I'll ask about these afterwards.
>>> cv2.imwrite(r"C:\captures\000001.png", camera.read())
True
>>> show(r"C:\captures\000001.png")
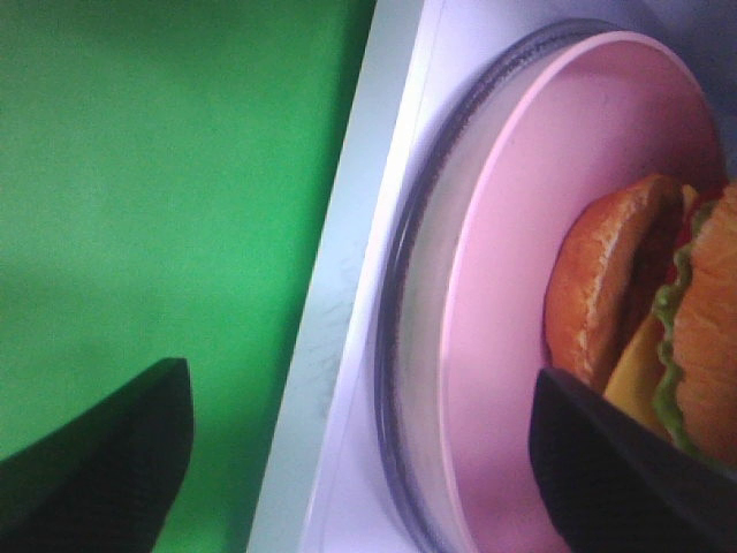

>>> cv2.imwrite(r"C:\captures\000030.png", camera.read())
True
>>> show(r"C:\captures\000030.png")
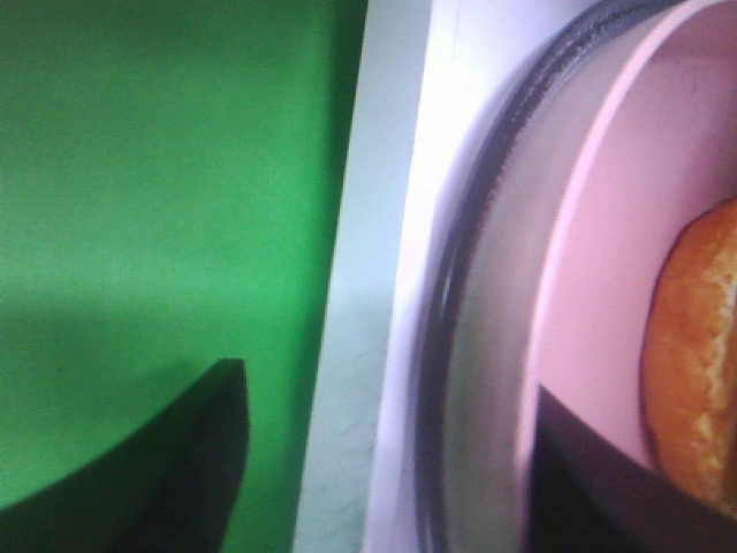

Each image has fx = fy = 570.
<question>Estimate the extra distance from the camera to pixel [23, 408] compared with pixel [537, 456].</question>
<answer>It's 1.2 inches deeper.</answer>
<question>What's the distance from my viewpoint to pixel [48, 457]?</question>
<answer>Estimated at 4.9 inches.</answer>
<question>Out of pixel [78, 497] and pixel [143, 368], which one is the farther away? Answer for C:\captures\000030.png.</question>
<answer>Pixel [143, 368] is farther.</answer>
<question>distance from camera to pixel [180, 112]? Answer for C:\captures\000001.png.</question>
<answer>Its depth is about 7.4 inches.</answer>
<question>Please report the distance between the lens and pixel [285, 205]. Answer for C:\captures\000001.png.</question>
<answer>I'd say 8.3 inches.</answer>
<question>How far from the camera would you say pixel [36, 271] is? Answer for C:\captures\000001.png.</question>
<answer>The camera is 6.5 inches from pixel [36, 271].</answer>
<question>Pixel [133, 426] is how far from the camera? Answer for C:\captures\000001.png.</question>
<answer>Looks like 3.8 inches.</answer>
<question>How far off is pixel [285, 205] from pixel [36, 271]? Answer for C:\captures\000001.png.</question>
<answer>About 3.2 inches apart.</answer>
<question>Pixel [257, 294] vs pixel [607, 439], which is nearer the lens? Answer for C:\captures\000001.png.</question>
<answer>That would be pixel [607, 439].</answer>
